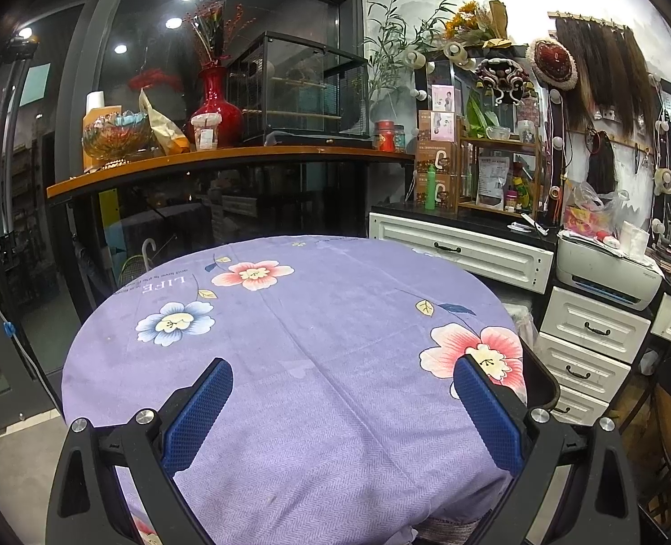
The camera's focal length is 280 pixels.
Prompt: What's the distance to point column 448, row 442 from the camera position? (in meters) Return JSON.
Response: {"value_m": 0.19}

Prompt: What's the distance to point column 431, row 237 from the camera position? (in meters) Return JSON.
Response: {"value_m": 1.00}

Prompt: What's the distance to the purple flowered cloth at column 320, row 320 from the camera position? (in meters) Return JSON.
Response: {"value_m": 0.38}

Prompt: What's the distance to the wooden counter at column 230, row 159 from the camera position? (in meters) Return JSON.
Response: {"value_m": 0.75}

